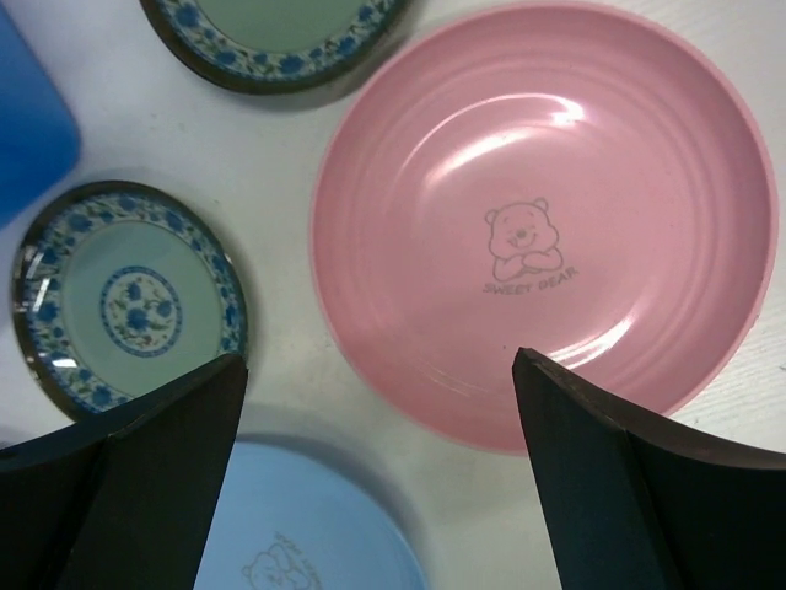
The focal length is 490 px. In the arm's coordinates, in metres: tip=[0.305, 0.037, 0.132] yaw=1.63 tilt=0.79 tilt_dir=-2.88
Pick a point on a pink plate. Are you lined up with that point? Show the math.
Pink plate: at (540, 221)
Spot straight below the gripper: (427, 314)
Gap right in the picture ≈ 0.055 m
Gap up in the picture ≈ 0.046 m
Picture right, in the arm's axes = (cos(yaw), sin(yaw)) = (cos(1.63), sin(1.63)) = (-0.059, 0.998)
Picture up, in the arm's axes = (-sin(yaw), cos(yaw)) = (-0.998, -0.059)
Move = gap right * picture right + gap up * picture up = 0.055 * (-0.059, 0.998) + 0.046 * (-0.998, -0.059) = (-0.049, 0.052) m
Target = tip + move = (0.305, 0.037) + (-0.049, 0.052) = (0.256, 0.089) m
Distance to move = sqrt((-0.049)^2 + 0.052^2) = 0.071 m
Lined up (within 0.02 m)? 0.071 >= 0.02, so no
